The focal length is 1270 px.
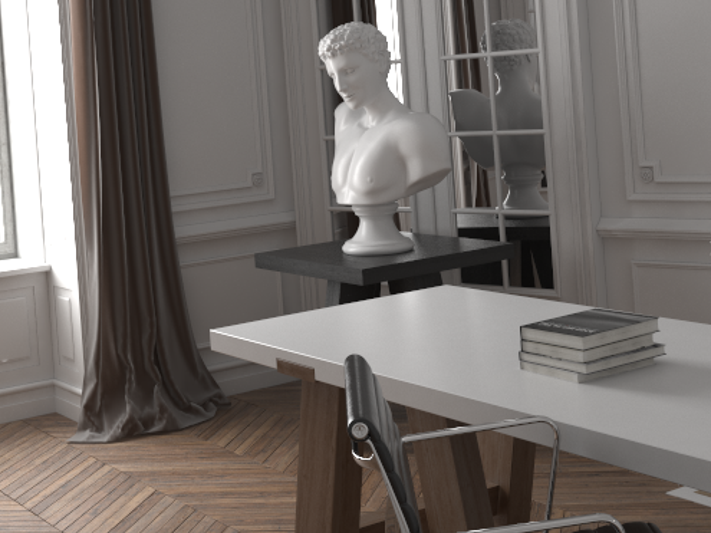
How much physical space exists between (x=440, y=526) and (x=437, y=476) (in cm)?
14

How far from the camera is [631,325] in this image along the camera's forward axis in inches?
117

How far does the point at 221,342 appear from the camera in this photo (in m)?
3.68

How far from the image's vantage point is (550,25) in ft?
16.8

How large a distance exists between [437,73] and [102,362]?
1.92 meters

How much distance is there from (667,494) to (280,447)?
60.4 inches

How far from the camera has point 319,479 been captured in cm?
351

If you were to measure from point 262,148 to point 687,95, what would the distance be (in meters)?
2.09

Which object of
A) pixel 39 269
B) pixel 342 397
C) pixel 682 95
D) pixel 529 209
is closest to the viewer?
pixel 342 397

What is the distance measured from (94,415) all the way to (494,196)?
1.95m

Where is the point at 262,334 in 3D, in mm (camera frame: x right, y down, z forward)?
(-265, 188, 3629)

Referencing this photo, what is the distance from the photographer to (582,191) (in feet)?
16.9

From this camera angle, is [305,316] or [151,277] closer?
[305,316]

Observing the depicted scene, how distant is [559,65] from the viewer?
5.14m

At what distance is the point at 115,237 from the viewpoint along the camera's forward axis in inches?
217

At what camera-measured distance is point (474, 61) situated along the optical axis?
539 centimetres

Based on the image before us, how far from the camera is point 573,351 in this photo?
114 inches

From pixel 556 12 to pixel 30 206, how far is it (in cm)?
258

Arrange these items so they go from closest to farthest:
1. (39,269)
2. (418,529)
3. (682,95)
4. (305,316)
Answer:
(418,529) < (305,316) < (682,95) < (39,269)

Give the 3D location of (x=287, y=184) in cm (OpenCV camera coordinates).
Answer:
(-33, -40, 619)

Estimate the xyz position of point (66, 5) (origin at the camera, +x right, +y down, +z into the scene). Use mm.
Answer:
(-1262, -1136, 5404)

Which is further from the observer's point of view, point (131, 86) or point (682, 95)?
point (131, 86)
